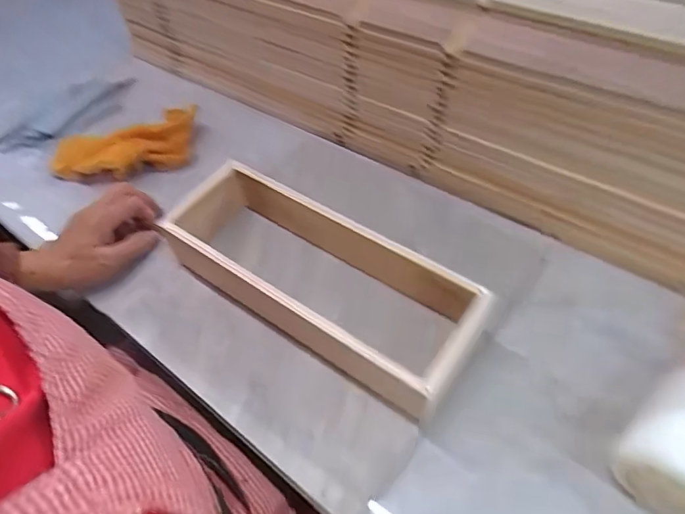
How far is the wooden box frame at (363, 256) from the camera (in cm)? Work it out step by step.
Opposite edges: (189, 192), (462, 367)
True span ≈ 28.9 cm
Span in the image = √((462 - 189)² + (367 - 192)²) = 324 px
Focal length ≈ 510 px
Depth = focal length · true span / span in the image = 510 · 28.9 / 324 = 45.5 cm
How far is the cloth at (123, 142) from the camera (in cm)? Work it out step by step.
Opposite edges: (49, 166), (194, 134)
True span ≈ 17.5 cm
Span in the image = √((194 - 49)² + (166 - 134)²) = 148 px
Depth = focal length · true span / span in the image = 510 · 17.5 / 148 = 60.3 cm
